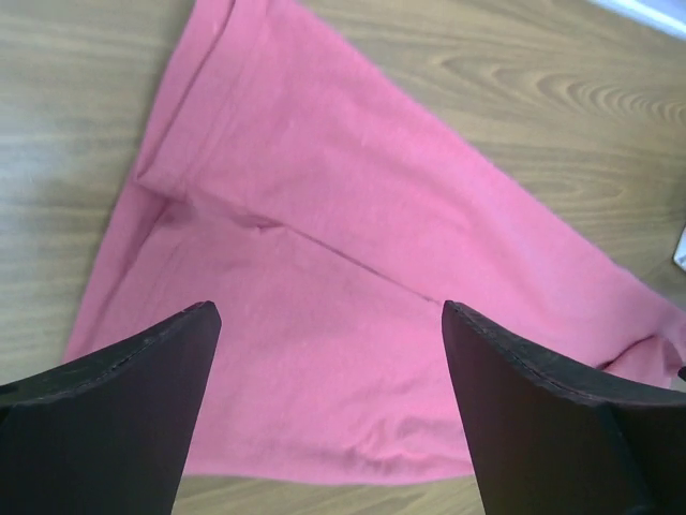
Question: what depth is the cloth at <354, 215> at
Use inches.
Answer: Around 9.7 inches.

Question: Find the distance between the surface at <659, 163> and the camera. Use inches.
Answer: Approximately 15.9 inches.

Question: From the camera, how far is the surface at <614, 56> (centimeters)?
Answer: Around 33.1 centimeters.

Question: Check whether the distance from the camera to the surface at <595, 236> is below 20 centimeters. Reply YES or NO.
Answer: NO

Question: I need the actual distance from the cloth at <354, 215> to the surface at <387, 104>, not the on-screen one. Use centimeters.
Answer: The distance is about 6.6 centimeters.

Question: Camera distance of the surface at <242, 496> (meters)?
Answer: Roughly 0.253 meters.

